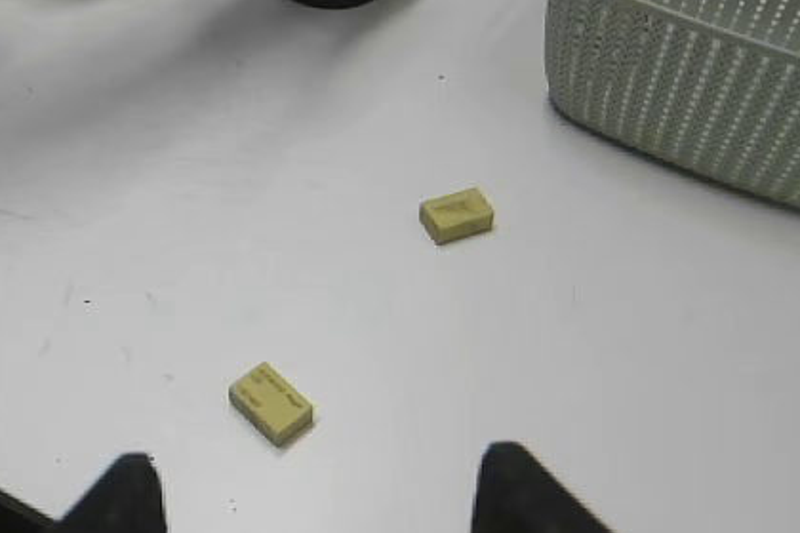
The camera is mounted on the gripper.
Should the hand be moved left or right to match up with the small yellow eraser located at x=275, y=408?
It's left for the small yellow eraser located at x=275, y=408.
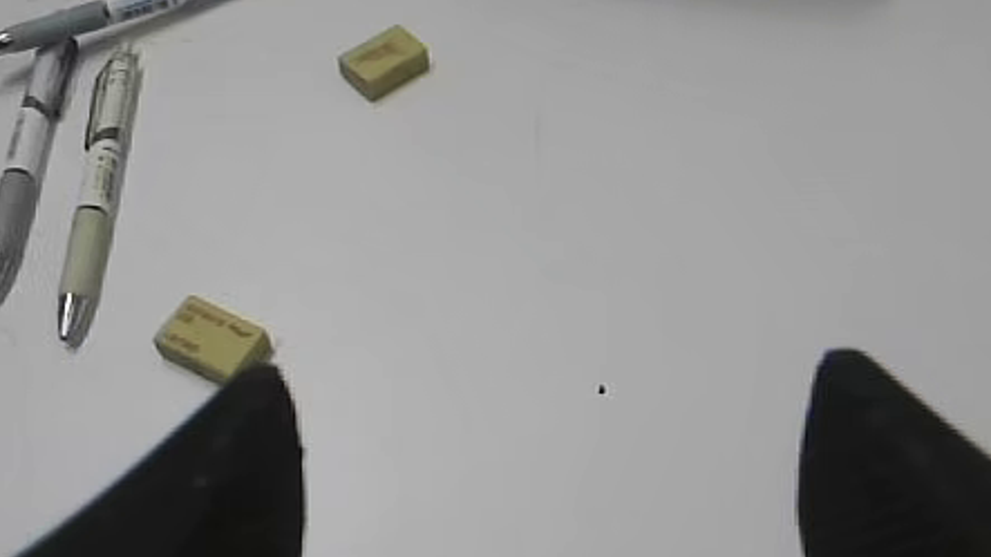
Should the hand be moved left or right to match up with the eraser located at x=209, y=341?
It's left for the eraser located at x=209, y=341.
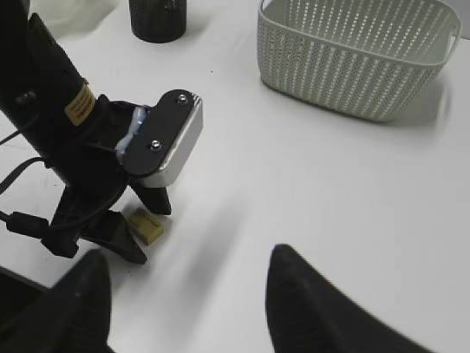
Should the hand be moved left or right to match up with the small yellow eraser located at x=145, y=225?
It's left for the small yellow eraser located at x=145, y=225.
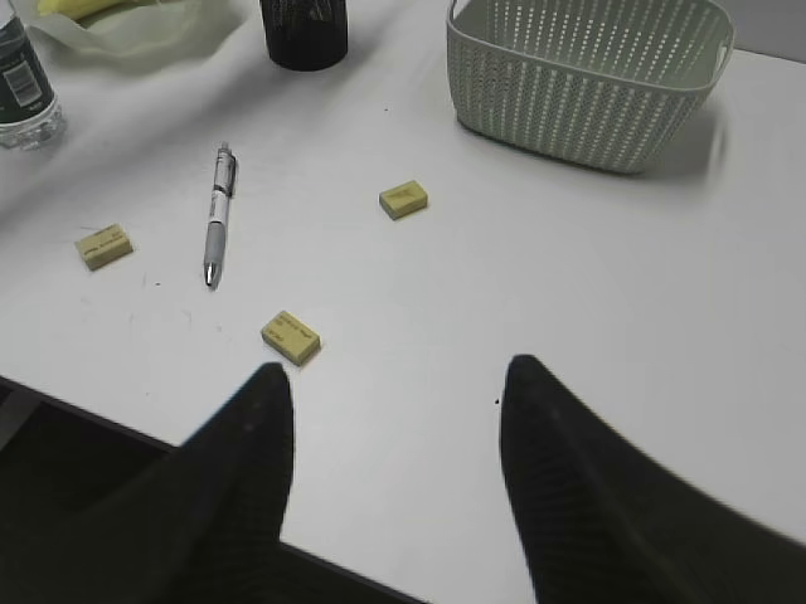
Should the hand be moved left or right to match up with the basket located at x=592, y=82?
It's right for the basket located at x=592, y=82.
